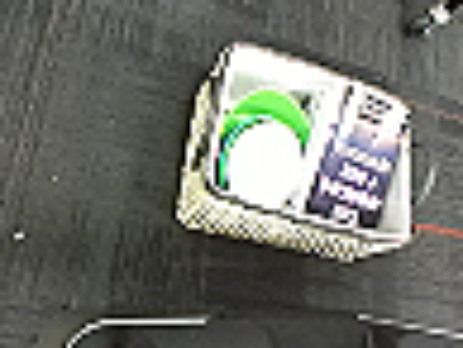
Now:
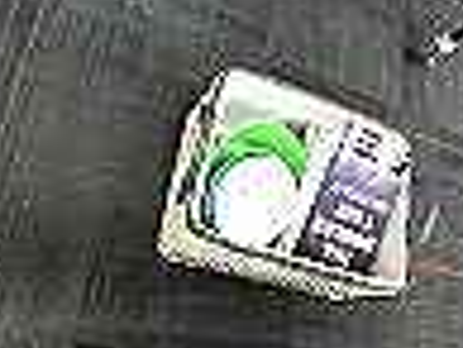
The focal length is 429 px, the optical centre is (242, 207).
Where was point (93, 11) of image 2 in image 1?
[103, 1]
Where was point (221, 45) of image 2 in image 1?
[225, 27]
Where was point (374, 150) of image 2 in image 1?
[373, 112]
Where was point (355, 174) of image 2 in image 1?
[357, 136]
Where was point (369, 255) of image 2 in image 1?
[375, 213]
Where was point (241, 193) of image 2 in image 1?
[251, 158]
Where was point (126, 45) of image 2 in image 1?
[136, 31]
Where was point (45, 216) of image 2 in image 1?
[73, 191]
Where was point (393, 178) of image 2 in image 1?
[393, 140]
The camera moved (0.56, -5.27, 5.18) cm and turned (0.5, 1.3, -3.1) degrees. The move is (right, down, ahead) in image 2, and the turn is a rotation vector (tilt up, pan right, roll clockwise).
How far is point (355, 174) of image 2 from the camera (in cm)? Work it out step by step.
In image 1: (357, 136)
Lens distortion: small
Corrected for the turn = (357, 136) rotated by (-0.5, -1.3, 3.1) degrees = (350, 146)
Parallax in y = 146 - 174 = -28 px
Pixels from centre = 146 - 207 = -61 px
Depth = (focal length × move down - pixels from centre × move ahead) / parallax = (429 × (-5.27) - (-61) × 5.18) / (-28) = (-2260.83 - (-315.98)) / (-28) = -1944.85 / (-28) = 69.5 cm
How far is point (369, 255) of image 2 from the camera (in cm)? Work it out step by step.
In image 1: (375, 213)
Lens distortion: small
Corrected for the turn = (375, 213) rotated by (-0.5, -1.3, 3.1) degrees = (364, 224)
Parallax in y = 224 - 255 = -31 px
Pixels from centre = 224 - 207 = 17 px
Depth = (focal length × move down - pixels from centre × move ahead) / parallax = (429 × (-5.27) - 17 × 5.18) / (-31) = (-2260.83 - 88.06) / (-31) = -2348.89 / (-31) = 75.8 cm
